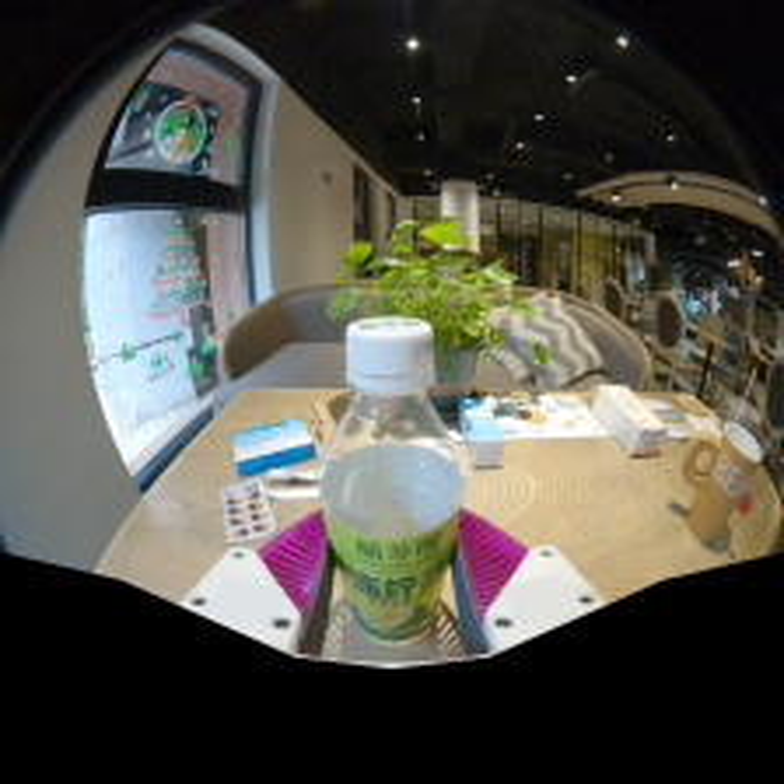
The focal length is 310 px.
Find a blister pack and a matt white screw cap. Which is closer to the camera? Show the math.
Blister pack: pixel (246, 512), depth ≈ 28.6 cm
Matt white screw cap: pixel (390, 351), depth ≈ 8.8 cm
Compare the depths: 8.8 < 28.6
Closer to the camera: matt white screw cap
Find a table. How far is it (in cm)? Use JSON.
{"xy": [596, 512], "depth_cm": 26.7}
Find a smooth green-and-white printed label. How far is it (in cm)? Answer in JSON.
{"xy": [393, 565], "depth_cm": 10.2}
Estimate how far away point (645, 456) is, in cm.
33.9
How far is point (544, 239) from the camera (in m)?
5.01
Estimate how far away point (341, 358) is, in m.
1.25
